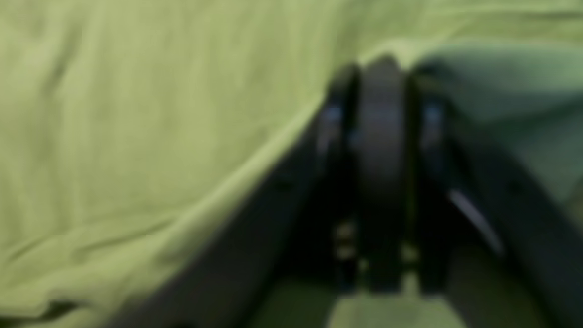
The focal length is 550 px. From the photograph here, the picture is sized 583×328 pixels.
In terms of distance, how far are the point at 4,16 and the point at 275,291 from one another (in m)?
0.289

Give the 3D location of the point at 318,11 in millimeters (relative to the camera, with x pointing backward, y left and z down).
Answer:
(-208, -11, -58)

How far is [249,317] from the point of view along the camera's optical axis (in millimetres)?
65

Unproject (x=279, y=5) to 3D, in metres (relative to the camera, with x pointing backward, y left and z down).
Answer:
(-0.218, 0.004, -0.062)

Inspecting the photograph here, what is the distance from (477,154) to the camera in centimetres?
8.6

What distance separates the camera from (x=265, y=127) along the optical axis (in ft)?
0.725

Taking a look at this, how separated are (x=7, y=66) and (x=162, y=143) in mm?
109

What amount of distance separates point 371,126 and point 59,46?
0.753 feet

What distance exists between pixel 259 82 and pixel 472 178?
15.0cm

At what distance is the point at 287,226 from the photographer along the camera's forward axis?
3.10 inches

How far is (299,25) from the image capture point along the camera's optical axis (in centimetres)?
21.3

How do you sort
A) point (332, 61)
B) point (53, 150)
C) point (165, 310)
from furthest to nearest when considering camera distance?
point (53, 150)
point (332, 61)
point (165, 310)

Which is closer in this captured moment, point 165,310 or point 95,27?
point 165,310

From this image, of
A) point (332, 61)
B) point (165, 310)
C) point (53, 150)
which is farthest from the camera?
point (53, 150)

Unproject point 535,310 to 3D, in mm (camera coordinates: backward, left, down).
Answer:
(-61, -29, 17)

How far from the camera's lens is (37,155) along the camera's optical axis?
289 mm

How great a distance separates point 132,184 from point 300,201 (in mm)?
187

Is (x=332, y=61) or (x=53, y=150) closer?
(x=332, y=61)

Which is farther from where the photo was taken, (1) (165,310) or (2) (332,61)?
(2) (332,61)

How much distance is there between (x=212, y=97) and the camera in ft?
0.772

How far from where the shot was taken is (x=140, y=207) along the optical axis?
0.254 m

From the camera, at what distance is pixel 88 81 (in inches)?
10.71
